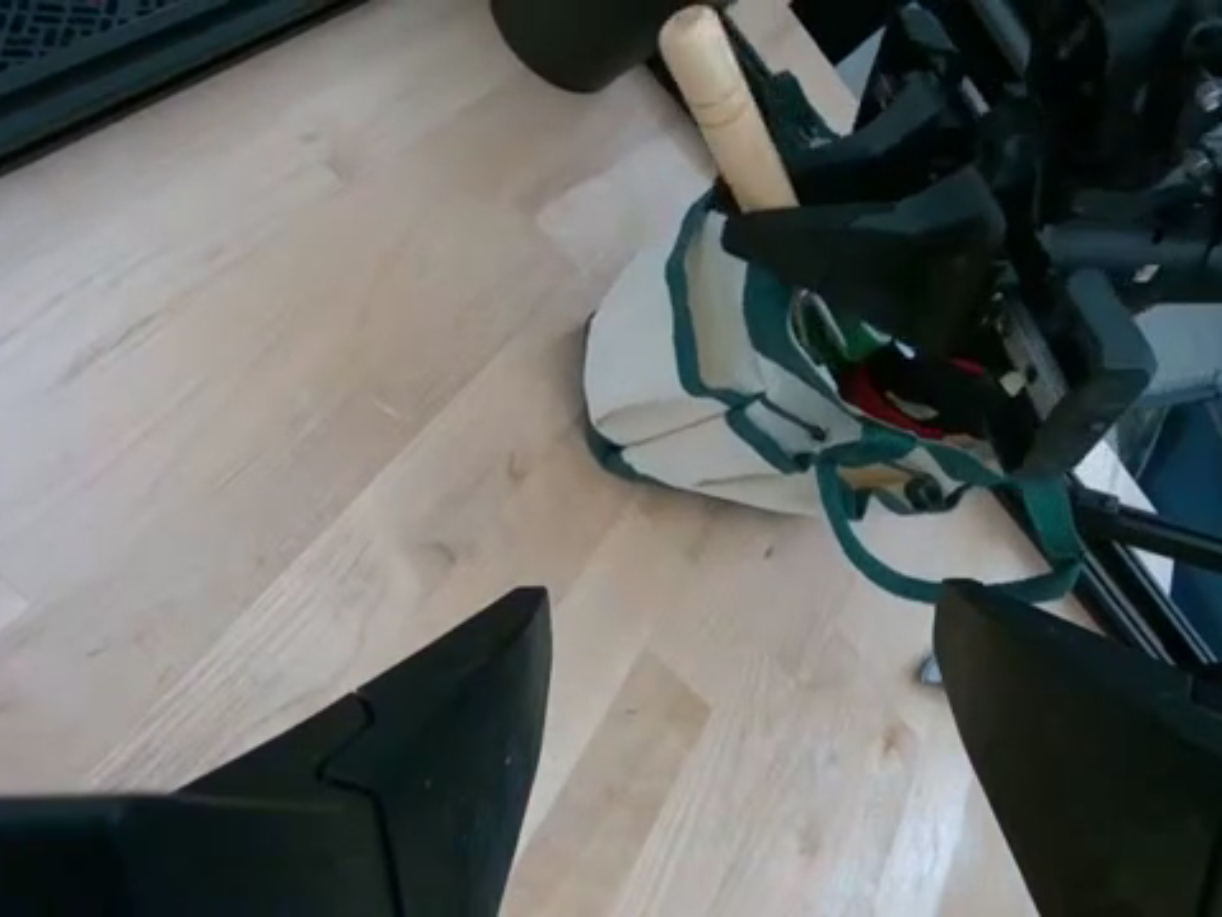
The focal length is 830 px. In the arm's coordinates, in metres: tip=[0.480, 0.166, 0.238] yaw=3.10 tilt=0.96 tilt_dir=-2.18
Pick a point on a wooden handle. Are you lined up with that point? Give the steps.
Wooden handle: at (693, 39)
Where the gripper would land if lowered vertically: (282, 742)
Offset right in the picture ~ 0.021 m
Offset up in the picture ~ 0.155 m
Picture right, in the arm's axes = (cos(yaw), sin(yaw)) = (cos(3.10), sin(3.10)) = (-0.999, 0.042)
Picture up, in the arm's axes = (-sin(yaw), cos(yaw)) = (-0.042, -0.999)
Move = offset right * picture right + offset up * picture up = 0.021 * (-0.999, 0.042) + 0.155 * (-0.042, -0.999) = (-0.027, -0.154) m
New position = tip + move = (0.480, 0.166) + (-0.027, -0.154) = (0.453, 0.012) m
Distance to move = sqrt((-0.027)**2 + (-0.154)**2) = 0.156 m
Lined up (within 0.02 m)? 0.156 >= 0.02, so no
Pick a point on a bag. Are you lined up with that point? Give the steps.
Bag: at (721, 416)
Where the gripper would land if lowered vertically: (282, 742)
Offset right in the picture ~ 0.125 m
Offset up in the picture ~ 0.127 m
Picture right, in the arm's axes = (cos(yaw), sin(yaw)) = (cos(3.10), sin(3.10)) = (-0.999, 0.042)
Picture up, in the arm's axes = (-sin(yaw), cos(yaw)) = (-0.042, -0.999)
Move = offset right * picture right + offset up * picture up = 0.125 * (-0.999, 0.042) + 0.127 * (-0.042, -0.999) = (-0.130, -0.122) m
New position = tip + move = (0.480, 0.166) + (-0.130, -0.122) = (0.350, 0.044) m
Distance to move = sqrt((-0.130)**2 + (-0.122)**2) = 0.178 m
Lined up (within 0.02 m)? 0.178 >= 0.02, so no
